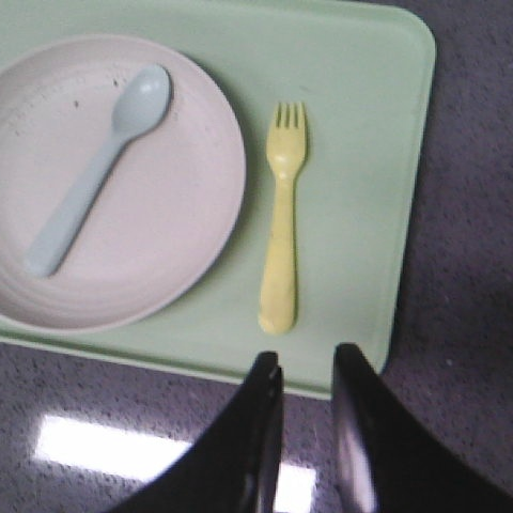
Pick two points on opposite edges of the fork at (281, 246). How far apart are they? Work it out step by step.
Real size ≈ 15.4 cm
Opposite edges: (278, 334), (288, 104)
Size in pixels = √((288 − 278)² + (334 − 104)²) = 230 px
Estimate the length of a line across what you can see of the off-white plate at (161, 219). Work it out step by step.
Real size ≈ 19.0 cm
Opposite edges: (105, 35), (105, 327)
Size in pixels = 327 − 35 = 292 px
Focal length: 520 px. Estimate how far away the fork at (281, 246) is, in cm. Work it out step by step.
Depth = focal length × real size / size in pixels = 520 × 15.4 / 230 = 34.8 cm
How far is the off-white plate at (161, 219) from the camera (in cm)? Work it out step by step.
Depth = focal length × real size / size in pixels = 520 × 19.0 / 292 = 33.8 cm
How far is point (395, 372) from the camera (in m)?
0.32
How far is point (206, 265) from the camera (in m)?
0.31
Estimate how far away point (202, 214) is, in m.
0.34
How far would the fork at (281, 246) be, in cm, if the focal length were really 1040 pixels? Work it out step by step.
Depth = focal length × real size / size in pixels = 1040 × 15.4 / 230 = 69.6 cm
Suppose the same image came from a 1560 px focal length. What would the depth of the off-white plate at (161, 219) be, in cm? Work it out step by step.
Depth = focal length × real size / size in pixels = 1560 × 19.0 / 292 = 101.5 cm
